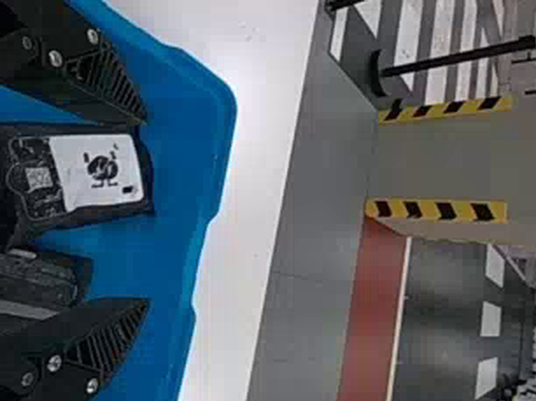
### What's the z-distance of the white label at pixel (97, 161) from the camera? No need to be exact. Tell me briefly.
Around 11 in.

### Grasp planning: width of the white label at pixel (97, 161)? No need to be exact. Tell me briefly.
Best guess: 2 in.

